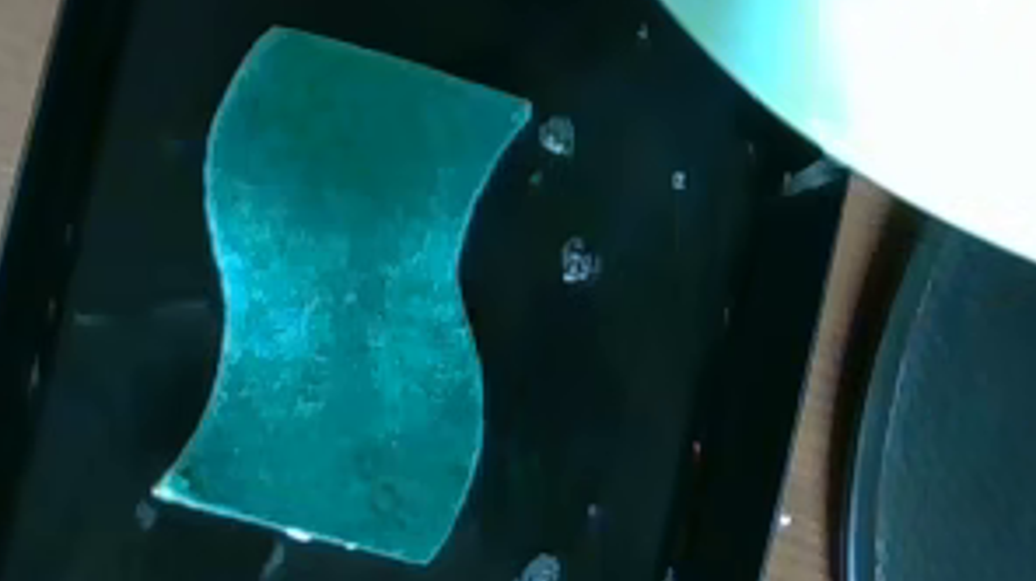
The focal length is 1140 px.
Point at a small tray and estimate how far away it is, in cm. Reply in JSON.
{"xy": [36, 267], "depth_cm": 27.6}
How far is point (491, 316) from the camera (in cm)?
29.6
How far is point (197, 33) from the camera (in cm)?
28.9
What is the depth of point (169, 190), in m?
0.287
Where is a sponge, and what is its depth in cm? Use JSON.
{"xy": [351, 295], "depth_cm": 29.2}
